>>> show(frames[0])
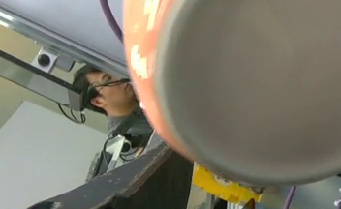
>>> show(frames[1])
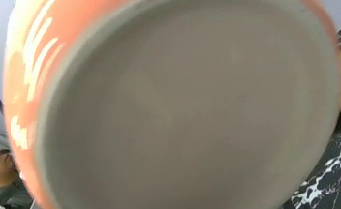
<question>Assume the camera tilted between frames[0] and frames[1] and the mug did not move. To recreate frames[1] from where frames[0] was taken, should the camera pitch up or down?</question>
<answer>up</answer>
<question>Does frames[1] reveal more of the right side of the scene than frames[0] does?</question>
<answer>yes</answer>
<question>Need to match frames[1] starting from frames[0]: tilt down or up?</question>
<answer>up</answer>
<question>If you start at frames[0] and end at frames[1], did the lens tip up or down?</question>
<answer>up</answer>
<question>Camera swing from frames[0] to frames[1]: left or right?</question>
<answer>right</answer>
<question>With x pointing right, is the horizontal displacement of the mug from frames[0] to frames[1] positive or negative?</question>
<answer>negative</answer>
